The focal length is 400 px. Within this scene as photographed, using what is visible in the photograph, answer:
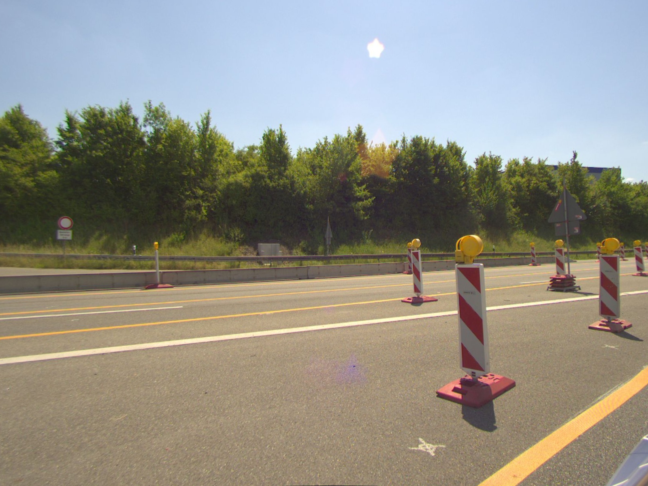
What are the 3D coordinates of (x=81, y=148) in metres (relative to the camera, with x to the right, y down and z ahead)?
(-20.95, -7.85, 35.17)

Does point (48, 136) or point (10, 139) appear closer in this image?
point (10, 139)

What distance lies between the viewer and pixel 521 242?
4165 cm

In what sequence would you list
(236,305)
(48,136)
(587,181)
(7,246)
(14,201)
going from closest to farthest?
(236,305)
(7,246)
(14,201)
(48,136)
(587,181)

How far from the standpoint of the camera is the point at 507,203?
46.2m

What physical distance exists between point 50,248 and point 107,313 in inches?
787

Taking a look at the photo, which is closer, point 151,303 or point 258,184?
point 151,303

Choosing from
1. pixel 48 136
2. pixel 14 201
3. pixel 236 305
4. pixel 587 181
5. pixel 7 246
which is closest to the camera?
pixel 236 305

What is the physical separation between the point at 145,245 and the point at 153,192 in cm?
512

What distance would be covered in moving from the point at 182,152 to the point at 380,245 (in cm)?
1782

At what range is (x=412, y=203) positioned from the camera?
3883 centimetres

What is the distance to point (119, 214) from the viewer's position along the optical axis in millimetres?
31017

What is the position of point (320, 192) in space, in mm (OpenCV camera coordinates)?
(-305, -4103, 34274)

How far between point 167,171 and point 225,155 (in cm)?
947

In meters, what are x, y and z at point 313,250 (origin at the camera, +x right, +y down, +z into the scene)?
(-0.79, 0.56, 30.82)

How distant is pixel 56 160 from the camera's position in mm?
32727

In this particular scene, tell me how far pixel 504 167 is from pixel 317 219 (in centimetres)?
2541

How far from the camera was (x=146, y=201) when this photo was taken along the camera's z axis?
3125cm

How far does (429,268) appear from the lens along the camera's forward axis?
2200 cm

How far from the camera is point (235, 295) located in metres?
11.2

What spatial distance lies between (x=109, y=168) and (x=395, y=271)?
24085 mm

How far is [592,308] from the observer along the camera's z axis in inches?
341

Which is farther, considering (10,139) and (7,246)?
(10,139)
